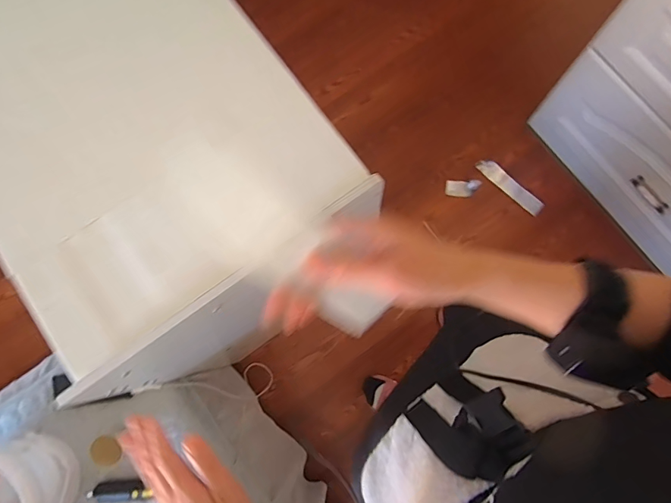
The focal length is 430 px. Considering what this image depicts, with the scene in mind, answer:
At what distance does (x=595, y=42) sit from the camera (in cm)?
97.6

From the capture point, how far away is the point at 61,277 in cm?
61.9

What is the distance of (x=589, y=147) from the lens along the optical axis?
3.904 ft

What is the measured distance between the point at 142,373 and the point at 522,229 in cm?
112.4

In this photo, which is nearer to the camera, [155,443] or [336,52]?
[155,443]

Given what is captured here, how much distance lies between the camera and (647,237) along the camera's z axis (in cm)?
120.7

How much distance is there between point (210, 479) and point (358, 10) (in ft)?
5.259

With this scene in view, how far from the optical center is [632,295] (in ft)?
1.012

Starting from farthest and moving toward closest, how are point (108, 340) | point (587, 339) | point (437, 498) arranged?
point (108, 340) → point (437, 498) → point (587, 339)

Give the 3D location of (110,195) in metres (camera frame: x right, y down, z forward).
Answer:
(-0.330, -0.082, 0.642)

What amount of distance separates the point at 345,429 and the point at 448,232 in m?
0.692

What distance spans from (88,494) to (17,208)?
1.803 feet

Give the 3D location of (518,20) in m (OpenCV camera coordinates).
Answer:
(0.591, -0.744, 1.346)

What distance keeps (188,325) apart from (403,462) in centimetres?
63.2

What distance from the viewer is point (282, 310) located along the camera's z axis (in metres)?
0.289

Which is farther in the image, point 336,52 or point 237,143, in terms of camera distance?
point 336,52

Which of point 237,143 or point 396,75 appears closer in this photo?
point 237,143

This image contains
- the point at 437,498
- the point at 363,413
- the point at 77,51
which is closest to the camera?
the point at 437,498

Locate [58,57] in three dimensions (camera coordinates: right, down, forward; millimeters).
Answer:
(-555, -392, 882)

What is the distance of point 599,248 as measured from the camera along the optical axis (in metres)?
1.304

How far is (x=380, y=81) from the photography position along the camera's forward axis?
1.423m

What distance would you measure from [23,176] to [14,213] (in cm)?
6.3

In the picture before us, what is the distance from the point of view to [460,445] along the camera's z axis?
0.369 metres
